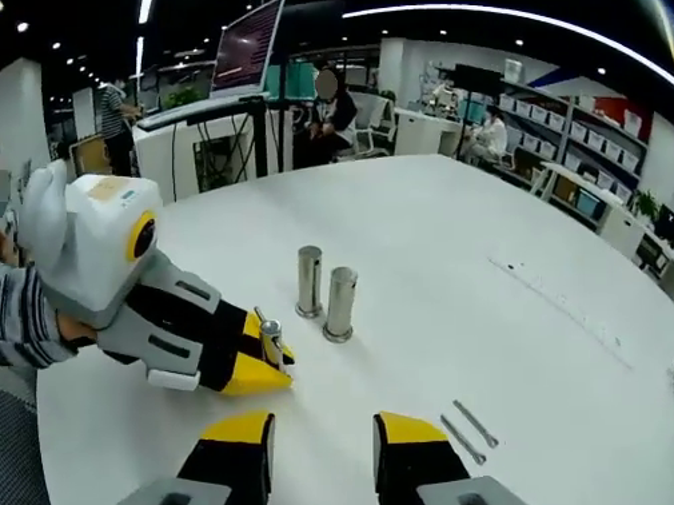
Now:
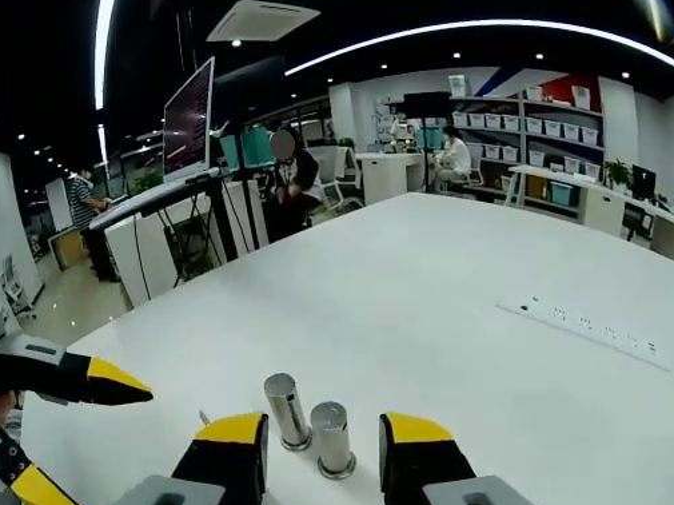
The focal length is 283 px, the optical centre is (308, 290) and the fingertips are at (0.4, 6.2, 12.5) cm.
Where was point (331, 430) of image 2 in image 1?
[342, 283]
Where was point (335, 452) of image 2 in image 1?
[340, 315]
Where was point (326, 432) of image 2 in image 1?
[338, 283]
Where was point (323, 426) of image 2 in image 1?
[336, 280]
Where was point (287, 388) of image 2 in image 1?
[315, 255]
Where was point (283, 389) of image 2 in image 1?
[311, 256]
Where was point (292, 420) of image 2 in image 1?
[312, 287]
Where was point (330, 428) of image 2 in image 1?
[342, 281]
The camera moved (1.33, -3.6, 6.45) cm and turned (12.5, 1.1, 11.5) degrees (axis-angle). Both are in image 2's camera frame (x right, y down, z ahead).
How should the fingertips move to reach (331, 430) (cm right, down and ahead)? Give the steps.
Same point in image 1: (342, 283)
Lens distortion: too large to triangulate
Depth by eye ≈ 13.2 cm
Right of the camera ≈ 1.2 cm
Down from the camera ≈ 7.2 cm
Offset = (right, down, depth) − fingertips = (1.2, 7.2, 13.2) − (0.4, 6.2, 12.5) = (0.8, 1.0, 0.7) cm
Between the fingers? maybe
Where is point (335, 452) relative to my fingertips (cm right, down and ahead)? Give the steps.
Same point in image 1: (340, 315)
Lens distortion: too large to triangulate
Depth by eye ≈ 14.3 cm
Right of the camera ≈ 1.6 cm
Down from the camera ≈ 9.3 cm
Offset = (right, down, depth) − fingertips = (1.6, 9.3, 14.3) − (0.4, 6.2, 12.5) = (1.2, 3.1, 1.8) cm
Between the fingers? no
